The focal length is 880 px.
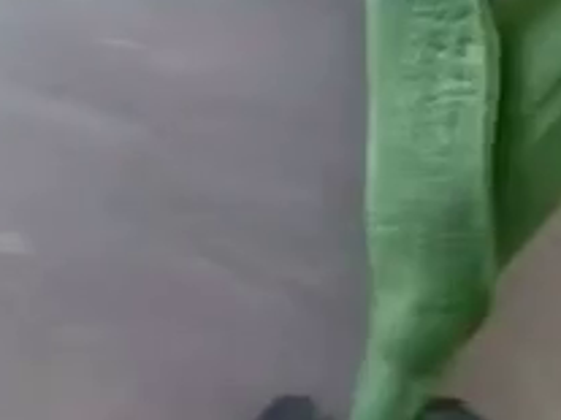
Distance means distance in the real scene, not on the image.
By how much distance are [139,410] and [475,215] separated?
44mm

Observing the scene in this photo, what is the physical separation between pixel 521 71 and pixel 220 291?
0.129ft

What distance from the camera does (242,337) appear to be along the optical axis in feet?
0.32

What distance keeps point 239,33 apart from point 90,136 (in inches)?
0.74

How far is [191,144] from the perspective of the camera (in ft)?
0.31

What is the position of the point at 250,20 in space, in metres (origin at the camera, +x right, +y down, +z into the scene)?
(-0.003, -0.019, 0.092)

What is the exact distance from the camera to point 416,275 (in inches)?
3.59

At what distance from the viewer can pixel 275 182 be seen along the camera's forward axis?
95 millimetres

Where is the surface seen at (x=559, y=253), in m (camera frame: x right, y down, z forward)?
(0.031, 0.005, 0.096)

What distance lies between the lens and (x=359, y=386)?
0.320 feet

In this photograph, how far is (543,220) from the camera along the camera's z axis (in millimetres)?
94

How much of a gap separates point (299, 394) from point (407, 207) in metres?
0.03

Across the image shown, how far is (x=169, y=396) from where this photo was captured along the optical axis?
100 mm

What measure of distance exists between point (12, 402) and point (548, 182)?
64mm

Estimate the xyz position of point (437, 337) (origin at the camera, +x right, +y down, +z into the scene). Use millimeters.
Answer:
(17, 14, 92)

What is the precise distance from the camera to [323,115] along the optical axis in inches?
3.71

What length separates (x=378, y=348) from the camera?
0.10 meters
